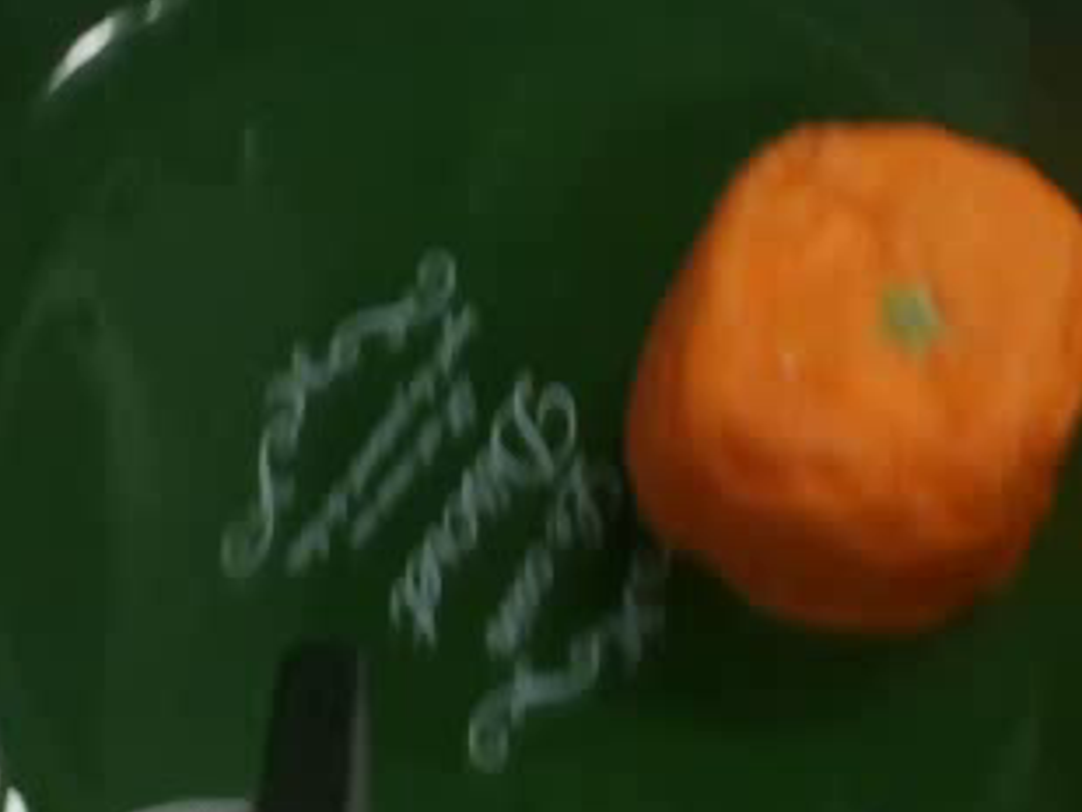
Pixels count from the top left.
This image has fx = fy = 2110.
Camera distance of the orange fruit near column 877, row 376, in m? approx. 0.246 m
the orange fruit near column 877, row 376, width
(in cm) approx. 5.2 cm
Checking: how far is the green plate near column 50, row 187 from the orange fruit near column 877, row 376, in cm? approx. 13.0 cm
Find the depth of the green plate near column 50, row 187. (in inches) approx. 12.3 in
